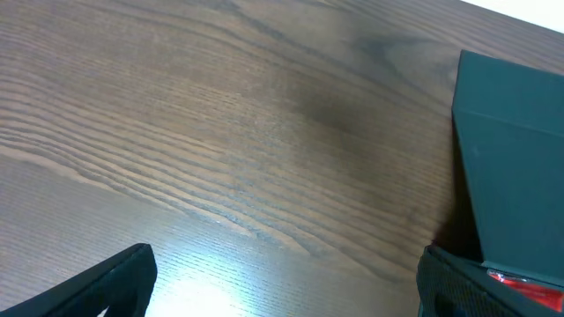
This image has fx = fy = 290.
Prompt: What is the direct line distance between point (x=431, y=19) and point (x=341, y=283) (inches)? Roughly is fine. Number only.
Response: 13

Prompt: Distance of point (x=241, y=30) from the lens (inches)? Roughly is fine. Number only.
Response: 13

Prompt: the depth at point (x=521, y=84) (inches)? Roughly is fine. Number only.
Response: 14

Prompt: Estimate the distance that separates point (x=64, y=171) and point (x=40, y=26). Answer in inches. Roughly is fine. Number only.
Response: 7

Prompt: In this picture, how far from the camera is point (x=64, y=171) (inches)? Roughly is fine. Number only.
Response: 12

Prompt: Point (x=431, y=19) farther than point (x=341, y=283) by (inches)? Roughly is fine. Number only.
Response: 2

